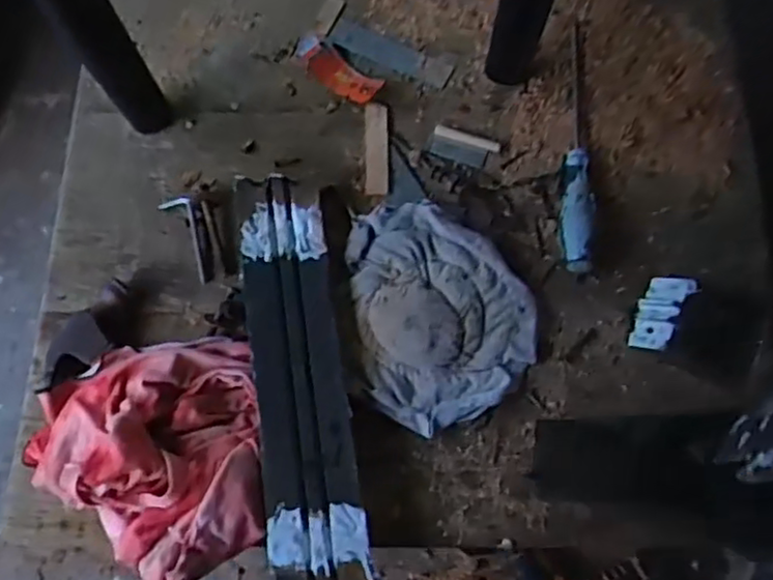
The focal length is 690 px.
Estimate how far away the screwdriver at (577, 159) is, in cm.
60.1
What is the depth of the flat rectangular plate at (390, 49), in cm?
64.9
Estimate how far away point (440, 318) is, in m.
0.544
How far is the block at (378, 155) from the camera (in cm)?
60.9
